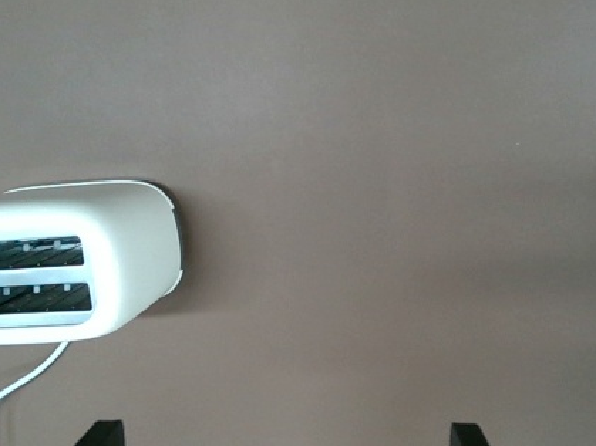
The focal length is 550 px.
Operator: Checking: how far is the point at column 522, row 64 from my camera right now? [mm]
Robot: Maybe 553 mm.
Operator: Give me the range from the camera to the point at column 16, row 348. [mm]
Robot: About 688 mm from the camera.
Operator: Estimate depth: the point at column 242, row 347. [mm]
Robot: Its depth is about 647 mm.
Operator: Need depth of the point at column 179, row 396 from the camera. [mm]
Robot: The camera is 669 mm from the point at column 179, row 396.
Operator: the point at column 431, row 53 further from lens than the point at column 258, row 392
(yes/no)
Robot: No.
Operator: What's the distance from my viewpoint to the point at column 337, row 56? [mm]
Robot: Close to 577 mm.
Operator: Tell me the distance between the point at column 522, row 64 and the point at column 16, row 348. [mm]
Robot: They're about 671 mm apart.
